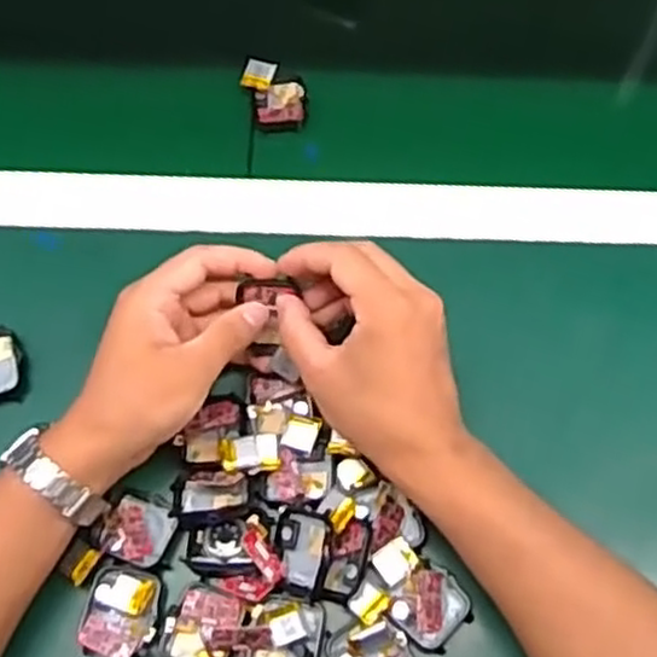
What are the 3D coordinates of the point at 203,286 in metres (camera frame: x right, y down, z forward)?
(-0.068, -0.023, 0.466)

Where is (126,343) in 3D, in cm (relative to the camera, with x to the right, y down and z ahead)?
(-10.3, 0.8, 43.9)

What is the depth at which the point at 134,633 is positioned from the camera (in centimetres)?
43.7

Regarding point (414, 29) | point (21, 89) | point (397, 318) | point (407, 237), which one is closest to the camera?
point (397, 318)

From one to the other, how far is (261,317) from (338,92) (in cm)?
20.2

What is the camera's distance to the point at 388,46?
3.844 feet

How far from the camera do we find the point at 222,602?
1.457 feet

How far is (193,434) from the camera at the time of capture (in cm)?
48.3

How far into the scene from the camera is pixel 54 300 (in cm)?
54.1

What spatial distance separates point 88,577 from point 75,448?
76 mm

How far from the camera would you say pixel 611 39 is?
3.258ft

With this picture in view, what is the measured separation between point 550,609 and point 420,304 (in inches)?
6.22

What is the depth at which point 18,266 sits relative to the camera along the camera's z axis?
1.771 feet

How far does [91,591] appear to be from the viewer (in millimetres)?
450

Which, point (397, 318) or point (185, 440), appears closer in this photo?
point (397, 318)

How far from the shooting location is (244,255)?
45.8 centimetres

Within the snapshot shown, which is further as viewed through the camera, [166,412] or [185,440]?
[185,440]

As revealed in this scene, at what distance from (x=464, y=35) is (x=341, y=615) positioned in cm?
86.7

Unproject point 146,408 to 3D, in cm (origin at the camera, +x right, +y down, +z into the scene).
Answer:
(-8.9, 4.0, 42.2)

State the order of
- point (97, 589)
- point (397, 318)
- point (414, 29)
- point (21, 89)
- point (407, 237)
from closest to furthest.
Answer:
point (397, 318), point (97, 589), point (407, 237), point (21, 89), point (414, 29)

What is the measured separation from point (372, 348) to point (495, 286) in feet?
0.46

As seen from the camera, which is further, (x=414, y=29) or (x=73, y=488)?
(x=414, y=29)

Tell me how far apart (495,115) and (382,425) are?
275 millimetres
